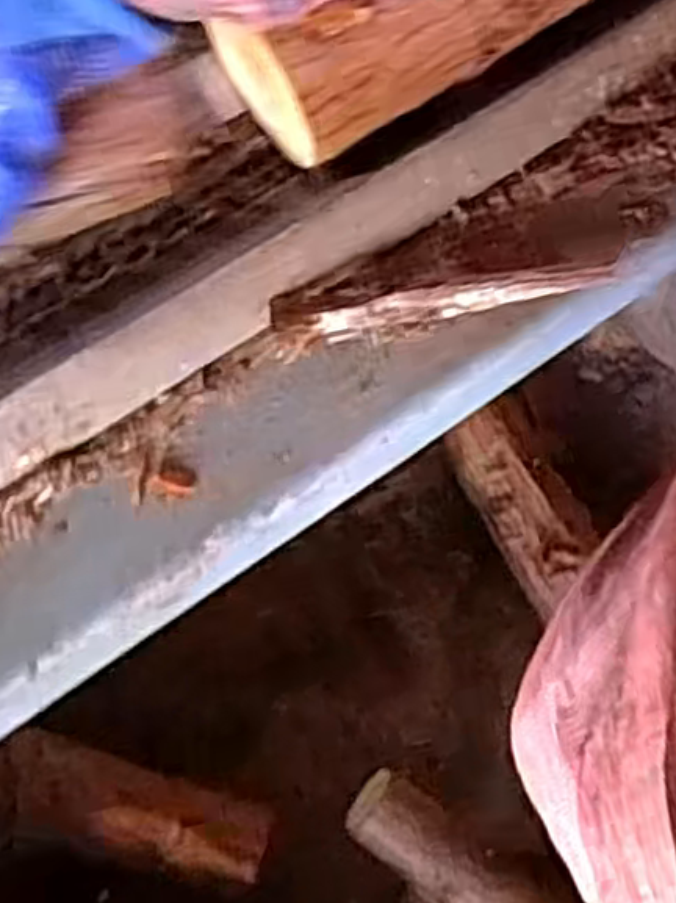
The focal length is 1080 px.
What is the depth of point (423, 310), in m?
0.533
